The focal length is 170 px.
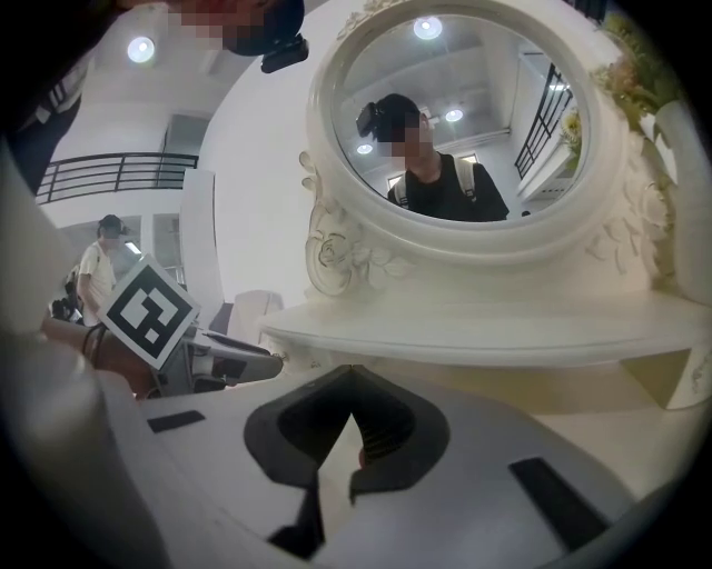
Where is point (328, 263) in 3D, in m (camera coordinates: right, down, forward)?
(-0.048, -0.032, 0.294)

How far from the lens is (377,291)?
264 millimetres

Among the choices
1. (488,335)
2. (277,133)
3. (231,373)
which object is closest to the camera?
(488,335)

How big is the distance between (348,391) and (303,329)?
115mm

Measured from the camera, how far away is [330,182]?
0.874ft

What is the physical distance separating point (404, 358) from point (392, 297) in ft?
0.449

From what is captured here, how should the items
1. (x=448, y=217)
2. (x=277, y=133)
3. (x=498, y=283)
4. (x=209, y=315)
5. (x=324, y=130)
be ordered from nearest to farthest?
(x=498, y=283)
(x=448, y=217)
(x=324, y=130)
(x=277, y=133)
(x=209, y=315)

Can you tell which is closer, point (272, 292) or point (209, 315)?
point (272, 292)

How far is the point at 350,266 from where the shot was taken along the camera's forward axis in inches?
11.09

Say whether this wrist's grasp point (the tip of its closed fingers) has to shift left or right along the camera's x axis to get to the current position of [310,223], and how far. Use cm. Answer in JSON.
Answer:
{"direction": "left", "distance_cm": 8.3}

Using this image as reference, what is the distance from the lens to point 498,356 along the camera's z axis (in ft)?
0.283

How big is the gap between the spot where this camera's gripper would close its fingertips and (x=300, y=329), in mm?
105

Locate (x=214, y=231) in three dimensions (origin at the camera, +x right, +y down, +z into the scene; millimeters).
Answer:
(-1072, -382, 1022)

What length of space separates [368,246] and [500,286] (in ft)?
0.622

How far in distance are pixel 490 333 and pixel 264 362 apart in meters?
0.226

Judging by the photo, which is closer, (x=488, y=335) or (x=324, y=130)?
(x=488, y=335)

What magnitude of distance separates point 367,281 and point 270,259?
0.418 m

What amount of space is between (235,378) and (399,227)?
0.261 metres

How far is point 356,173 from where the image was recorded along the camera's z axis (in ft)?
0.829

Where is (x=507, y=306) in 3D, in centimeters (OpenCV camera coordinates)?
(17.9, 2.8, 15.7)

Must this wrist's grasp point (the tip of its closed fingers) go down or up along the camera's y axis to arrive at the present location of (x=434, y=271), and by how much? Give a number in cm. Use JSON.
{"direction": "up", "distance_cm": 6.7}

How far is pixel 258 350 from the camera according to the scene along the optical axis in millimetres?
185

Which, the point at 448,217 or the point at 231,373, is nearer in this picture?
the point at 231,373

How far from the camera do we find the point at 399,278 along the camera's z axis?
0.785 feet

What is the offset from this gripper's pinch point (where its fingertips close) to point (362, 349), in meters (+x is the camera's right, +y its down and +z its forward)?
(0.013, 0.006, 0.033)

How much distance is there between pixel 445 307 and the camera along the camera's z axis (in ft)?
0.671

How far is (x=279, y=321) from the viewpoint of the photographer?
0.238 metres
